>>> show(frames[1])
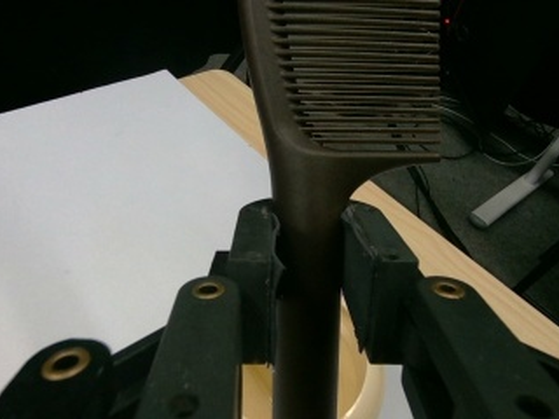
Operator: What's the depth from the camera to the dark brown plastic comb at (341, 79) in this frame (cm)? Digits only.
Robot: 7.8
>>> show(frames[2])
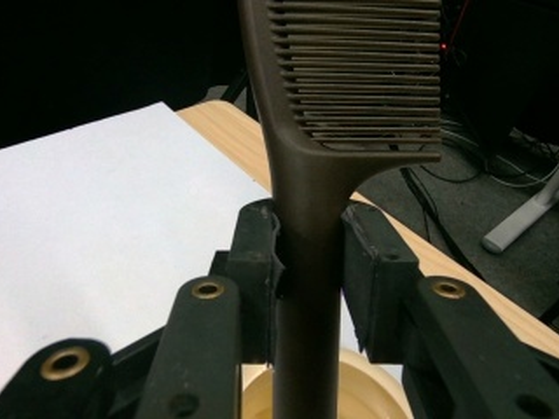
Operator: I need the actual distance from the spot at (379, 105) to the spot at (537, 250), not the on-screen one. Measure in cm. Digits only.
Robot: 146.1
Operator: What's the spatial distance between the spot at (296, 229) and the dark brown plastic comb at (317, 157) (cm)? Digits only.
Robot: 1.7
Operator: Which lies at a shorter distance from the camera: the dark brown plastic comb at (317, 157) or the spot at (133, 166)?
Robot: dark brown plastic comb at (317, 157)
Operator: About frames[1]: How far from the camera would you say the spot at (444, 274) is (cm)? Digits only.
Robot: 37.8
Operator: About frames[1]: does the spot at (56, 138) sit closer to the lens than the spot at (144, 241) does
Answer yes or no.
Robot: No
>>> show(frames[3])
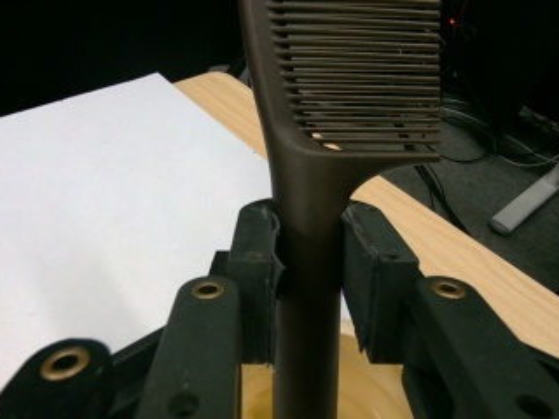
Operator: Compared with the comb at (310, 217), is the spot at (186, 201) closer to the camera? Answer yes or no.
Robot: No
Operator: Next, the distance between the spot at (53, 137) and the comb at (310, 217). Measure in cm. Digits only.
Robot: 38.3
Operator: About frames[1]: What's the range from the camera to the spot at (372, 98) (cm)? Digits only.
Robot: 8.0
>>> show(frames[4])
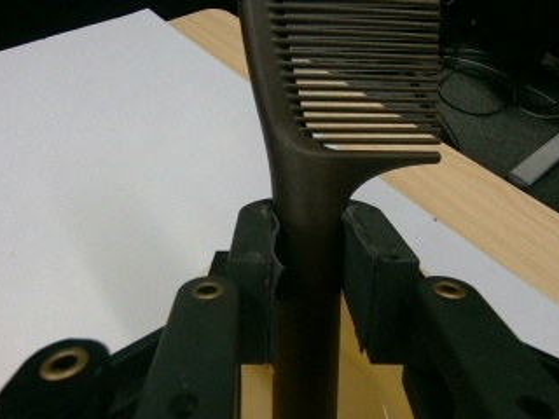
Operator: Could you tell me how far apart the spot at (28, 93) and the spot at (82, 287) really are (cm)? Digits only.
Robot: 21.6
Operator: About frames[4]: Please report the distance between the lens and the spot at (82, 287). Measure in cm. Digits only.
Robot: 21.8
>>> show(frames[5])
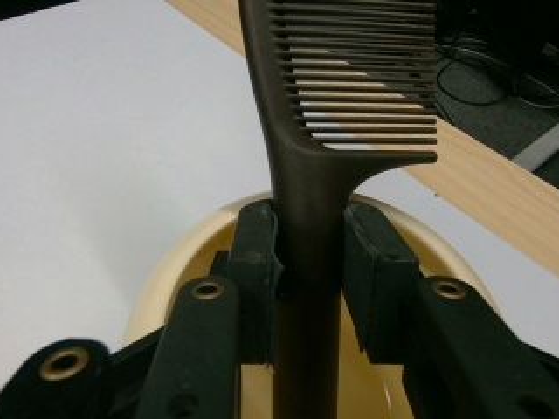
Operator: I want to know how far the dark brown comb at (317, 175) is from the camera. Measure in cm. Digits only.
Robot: 8.0
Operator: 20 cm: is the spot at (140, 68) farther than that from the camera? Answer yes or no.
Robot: Yes
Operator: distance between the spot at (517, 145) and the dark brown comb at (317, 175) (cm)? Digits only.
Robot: 142.5
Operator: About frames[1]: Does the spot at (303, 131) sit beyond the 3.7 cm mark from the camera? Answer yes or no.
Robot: Yes
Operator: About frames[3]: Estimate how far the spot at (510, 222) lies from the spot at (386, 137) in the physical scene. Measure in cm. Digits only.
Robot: 133.4
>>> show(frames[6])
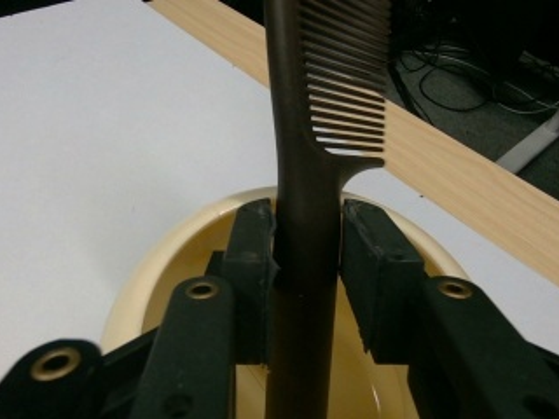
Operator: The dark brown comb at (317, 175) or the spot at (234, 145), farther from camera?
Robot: spot at (234, 145)
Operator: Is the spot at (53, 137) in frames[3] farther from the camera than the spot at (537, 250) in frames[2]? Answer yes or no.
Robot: No
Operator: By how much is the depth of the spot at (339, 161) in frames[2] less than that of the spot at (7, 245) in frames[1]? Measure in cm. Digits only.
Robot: 24.4
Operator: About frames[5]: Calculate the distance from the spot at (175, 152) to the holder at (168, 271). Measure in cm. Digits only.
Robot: 18.8
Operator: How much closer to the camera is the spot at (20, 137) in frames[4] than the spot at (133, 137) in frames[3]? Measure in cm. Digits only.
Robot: 9.1
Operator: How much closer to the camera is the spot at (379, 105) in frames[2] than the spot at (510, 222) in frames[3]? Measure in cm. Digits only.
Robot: 112.8
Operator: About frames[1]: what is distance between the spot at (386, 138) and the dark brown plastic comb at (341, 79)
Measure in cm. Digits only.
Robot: 1.6
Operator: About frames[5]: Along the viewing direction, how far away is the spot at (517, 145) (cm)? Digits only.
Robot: 125.6
